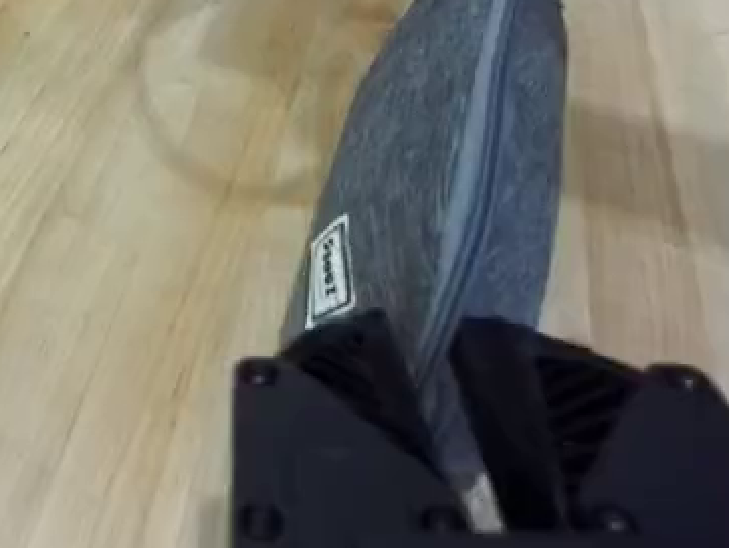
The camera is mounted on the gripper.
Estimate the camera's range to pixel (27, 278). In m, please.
~0.277 meters.
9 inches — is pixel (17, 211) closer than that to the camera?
No.
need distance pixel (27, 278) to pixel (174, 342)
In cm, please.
~6.7 centimeters.
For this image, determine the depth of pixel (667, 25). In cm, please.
~44.8 centimeters.
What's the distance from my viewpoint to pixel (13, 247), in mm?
~284 millimeters.
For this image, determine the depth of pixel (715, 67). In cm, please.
~42.7 centimeters.
